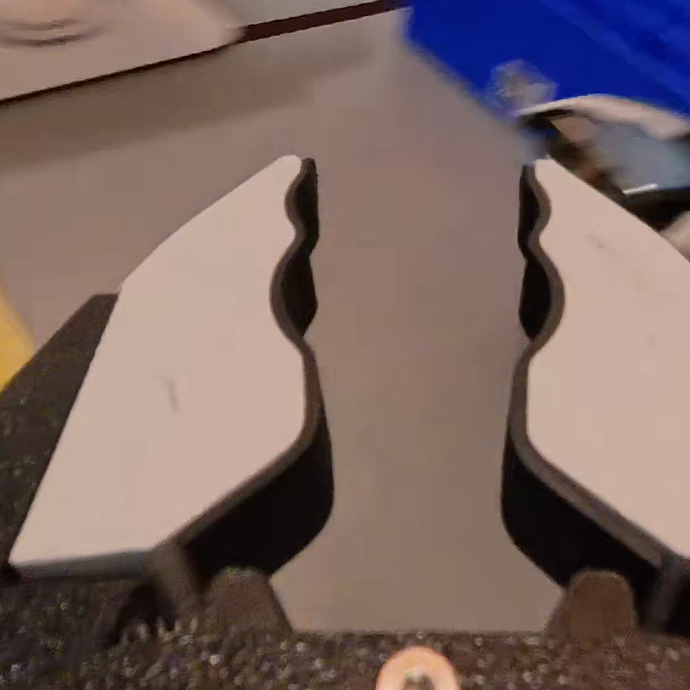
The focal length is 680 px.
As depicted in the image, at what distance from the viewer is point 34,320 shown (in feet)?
1.045

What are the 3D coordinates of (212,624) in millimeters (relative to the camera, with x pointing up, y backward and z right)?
(-22, -63, -10)

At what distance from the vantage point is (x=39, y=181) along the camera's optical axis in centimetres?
36.8

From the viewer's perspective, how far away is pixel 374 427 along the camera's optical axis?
31.4 centimetres

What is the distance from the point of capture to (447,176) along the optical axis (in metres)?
0.432

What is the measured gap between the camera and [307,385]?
0.266ft

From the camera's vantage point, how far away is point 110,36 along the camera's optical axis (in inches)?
17.82

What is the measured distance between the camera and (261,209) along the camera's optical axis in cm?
10.9

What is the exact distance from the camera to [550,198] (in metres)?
0.106

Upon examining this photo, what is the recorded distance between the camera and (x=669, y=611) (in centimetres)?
6.6

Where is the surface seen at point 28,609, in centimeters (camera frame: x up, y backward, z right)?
(-2.1, -6.6, -2.6)

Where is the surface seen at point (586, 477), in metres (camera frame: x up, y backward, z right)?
(-0.012, -0.070, 0.025)
